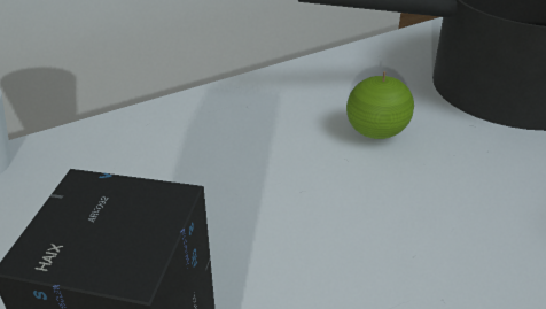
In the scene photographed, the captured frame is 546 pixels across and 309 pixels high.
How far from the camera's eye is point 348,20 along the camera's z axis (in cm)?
103.0

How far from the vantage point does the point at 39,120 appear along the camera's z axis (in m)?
0.826

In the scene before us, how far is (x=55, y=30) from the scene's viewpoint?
771mm

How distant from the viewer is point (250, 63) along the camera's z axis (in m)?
0.972

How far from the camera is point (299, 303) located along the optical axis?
1.481 feet

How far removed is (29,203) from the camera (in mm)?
544

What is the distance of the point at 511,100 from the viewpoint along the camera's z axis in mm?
635

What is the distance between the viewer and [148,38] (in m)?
0.850

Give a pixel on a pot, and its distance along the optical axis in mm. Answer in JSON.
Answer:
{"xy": [523, 55], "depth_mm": 603}
